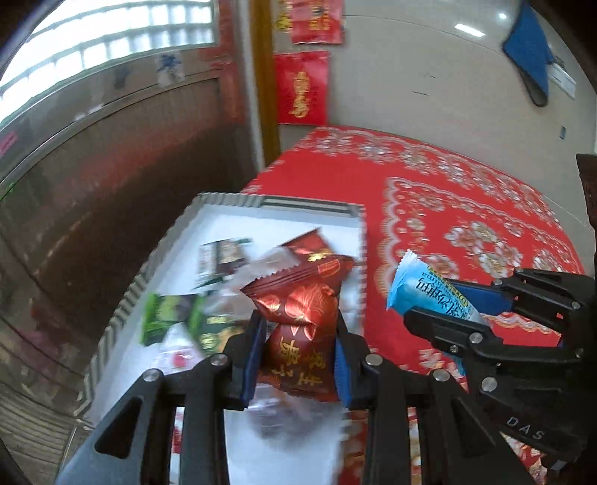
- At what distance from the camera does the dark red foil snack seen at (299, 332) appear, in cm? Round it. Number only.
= 9
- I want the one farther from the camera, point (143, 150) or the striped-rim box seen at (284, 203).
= point (143, 150)
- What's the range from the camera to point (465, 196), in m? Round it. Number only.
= 0.36
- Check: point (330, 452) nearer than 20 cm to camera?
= yes
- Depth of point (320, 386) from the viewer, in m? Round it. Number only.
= 0.10
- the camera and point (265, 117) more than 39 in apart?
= no
